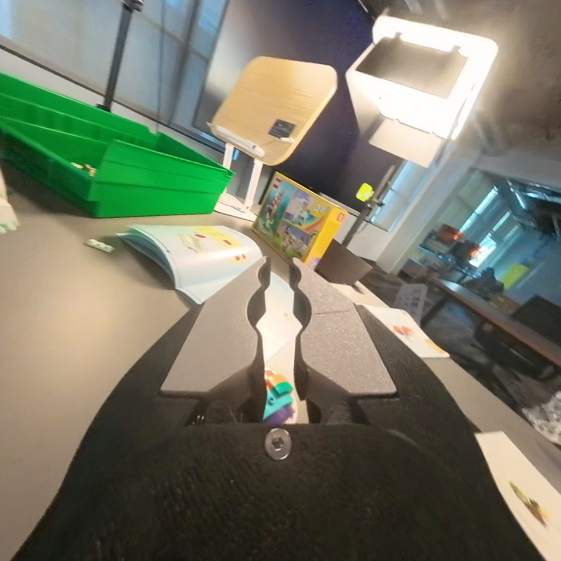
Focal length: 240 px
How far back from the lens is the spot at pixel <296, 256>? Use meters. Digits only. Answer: 0.46
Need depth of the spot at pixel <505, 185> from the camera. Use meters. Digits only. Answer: 4.91
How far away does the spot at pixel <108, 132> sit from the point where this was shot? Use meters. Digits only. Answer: 0.44
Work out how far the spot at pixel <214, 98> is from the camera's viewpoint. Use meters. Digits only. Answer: 1.29
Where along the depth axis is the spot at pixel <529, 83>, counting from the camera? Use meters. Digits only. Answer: 2.90
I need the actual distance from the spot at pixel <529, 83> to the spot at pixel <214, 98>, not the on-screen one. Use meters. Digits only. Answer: 4.05
